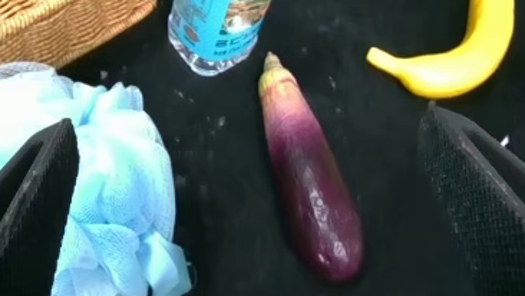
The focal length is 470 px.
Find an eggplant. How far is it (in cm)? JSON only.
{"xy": [326, 229], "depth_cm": 27.8}
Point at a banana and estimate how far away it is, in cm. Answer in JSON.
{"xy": [441, 75], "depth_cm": 36.0}
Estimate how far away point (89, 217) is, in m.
0.197
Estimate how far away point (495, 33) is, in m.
0.382
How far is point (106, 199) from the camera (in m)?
0.199
